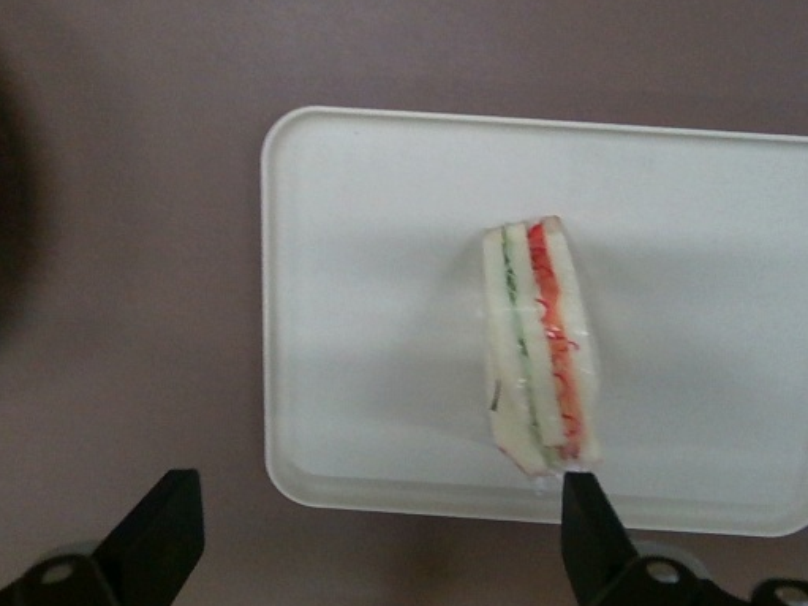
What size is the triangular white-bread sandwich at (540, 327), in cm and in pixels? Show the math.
Real size ~ 14.6 cm
Opposite edges: (537, 221), (546, 474)
Apparent size = sqrt((546 - 537)**2 + (474 - 221)**2) = 253 px
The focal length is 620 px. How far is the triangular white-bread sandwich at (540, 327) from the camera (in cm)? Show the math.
Depth = focal length * real size / apparent size = 620 * 14.6 / 253 = 35.8 cm
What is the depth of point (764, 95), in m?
0.351
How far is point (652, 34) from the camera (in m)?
0.346
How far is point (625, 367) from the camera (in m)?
0.397
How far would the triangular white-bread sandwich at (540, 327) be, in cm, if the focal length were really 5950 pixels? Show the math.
Depth = focal length * real size / apparent size = 5950 * 14.6 / 253 = 343.4 cm
